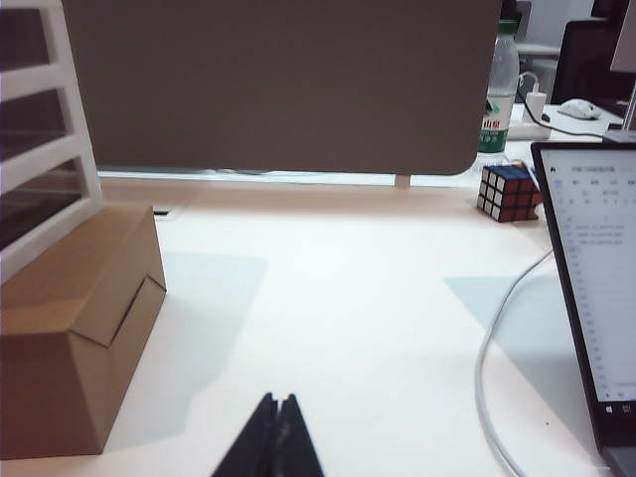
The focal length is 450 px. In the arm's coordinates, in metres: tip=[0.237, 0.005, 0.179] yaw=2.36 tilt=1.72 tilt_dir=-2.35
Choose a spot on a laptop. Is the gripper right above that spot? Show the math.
Laptop: pixel (586, 179)
Going straight down, the gripper lands: below the image
Offset right in the image: about 0.185 m
Offset up in the image: about 0.233 m
Image right, in the arm's axes = (cos(yaw), sin(yaw)) = (cos(2.36), sin(2.36)) = (-0.710, 0.704)
Image up, in the arm's axes = (-sin(yaw), cos(yaw)) = (-0.704, -0.710)
Move = offset right * image right + offset up * image up = 0.185 * (-0.710, 0.704) + 0.233 * (-0.704, -0.710) = (-0.295, -0.035) m
Target = tip + move = (0.237, 0.005) + (-0.295, -0.035) = (-0.058, -0.030) m
Length of the move = sqrt((-0.295)^2 + (-0.035)^2) = 0.297 m
Lined up (within 0.02 m)? 0.297 >= 0.02, so no
